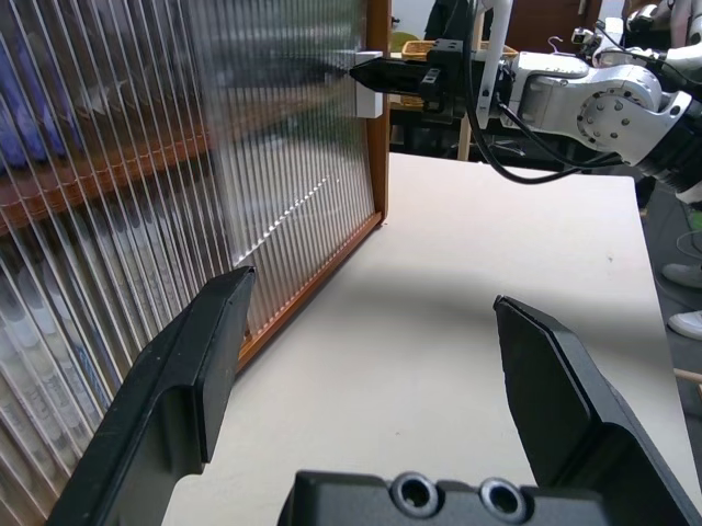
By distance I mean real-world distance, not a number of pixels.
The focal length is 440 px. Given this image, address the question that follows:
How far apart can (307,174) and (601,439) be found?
0.282m

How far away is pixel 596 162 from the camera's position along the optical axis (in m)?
0.331

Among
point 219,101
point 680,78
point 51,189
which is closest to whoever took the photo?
point 51,189

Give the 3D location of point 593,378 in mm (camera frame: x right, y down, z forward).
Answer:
(42, 20, 74)

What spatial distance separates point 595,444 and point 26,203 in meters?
0.192

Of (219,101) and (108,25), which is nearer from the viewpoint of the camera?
(108,25)

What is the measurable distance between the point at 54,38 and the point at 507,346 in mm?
184

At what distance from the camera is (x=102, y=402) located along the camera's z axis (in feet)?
0.665

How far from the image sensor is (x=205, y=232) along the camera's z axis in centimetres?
24.0

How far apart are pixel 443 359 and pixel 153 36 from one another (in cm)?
25.7

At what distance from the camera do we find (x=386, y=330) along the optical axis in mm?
334

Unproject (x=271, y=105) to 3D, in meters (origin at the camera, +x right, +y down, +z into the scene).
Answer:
(-0.049, -0.099, 0.269)

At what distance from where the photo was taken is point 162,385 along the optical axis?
66 mm

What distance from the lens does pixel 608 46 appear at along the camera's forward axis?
32.7 centimetres

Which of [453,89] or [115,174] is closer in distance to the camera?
[115,174]

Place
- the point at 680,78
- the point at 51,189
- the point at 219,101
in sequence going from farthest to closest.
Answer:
the point at 680,78
the point at 219,101
the point at 51,189

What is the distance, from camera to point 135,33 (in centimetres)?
18.0

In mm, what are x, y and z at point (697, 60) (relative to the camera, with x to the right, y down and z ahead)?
(242, -142, 298)

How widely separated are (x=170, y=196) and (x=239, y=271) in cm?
13.6

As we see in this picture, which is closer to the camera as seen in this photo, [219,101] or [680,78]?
[219,101]

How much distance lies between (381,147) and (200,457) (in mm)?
387

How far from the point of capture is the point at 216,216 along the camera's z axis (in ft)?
0.806

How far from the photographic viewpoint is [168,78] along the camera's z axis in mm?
199
